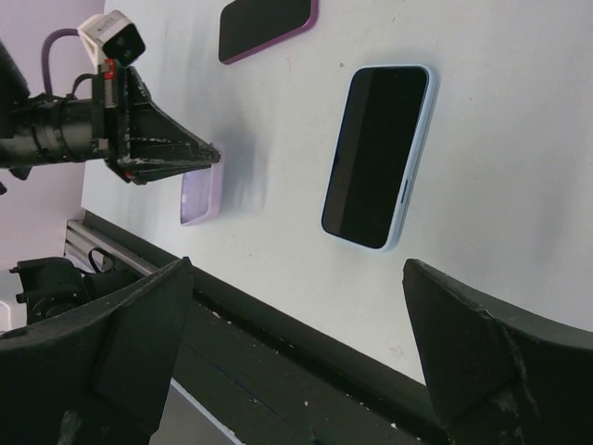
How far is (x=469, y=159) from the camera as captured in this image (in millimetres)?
257

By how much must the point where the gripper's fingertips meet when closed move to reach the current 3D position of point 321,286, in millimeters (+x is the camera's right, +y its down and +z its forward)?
(21, 40, 190)

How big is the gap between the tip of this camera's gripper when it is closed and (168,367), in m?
0.061

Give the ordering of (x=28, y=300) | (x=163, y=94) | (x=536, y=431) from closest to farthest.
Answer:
(x=536, y=431)
(x=28, y=300)
(x=163, y=94)

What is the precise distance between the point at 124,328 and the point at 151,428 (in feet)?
0.129

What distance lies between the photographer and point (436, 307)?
11.3 centimetres

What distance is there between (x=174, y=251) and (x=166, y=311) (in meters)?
0.405

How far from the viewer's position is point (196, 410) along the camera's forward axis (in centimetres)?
45.7

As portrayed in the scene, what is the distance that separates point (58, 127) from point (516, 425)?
37.8 centimetres

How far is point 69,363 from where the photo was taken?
70 millimetres

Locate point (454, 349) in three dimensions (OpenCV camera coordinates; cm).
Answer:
(4.3, 3.5, 10.1)

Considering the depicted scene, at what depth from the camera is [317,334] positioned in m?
0.346

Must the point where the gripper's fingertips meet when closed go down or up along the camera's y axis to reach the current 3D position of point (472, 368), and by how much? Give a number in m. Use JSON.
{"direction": "down", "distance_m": 0.019}

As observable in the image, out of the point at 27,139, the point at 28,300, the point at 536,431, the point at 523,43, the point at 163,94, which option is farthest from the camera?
the point at 163,94

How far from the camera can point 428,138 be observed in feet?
0.908

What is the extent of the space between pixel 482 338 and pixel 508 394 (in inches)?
0.53

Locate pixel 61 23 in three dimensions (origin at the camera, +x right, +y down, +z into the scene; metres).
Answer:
(-0.444, -0.373, 0.665)

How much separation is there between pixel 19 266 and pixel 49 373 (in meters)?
0.497

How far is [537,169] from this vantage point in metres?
0.230

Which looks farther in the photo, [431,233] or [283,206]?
[283,206]

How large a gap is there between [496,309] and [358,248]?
0.224m

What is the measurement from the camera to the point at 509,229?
0.240 metres

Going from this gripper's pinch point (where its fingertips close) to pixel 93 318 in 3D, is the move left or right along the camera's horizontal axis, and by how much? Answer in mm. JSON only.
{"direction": "left", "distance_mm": 49}

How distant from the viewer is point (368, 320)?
0.307 meters

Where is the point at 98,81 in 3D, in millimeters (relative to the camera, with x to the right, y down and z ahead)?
(-183, -130, 324)

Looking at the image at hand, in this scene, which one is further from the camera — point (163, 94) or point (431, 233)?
point (163, 94)
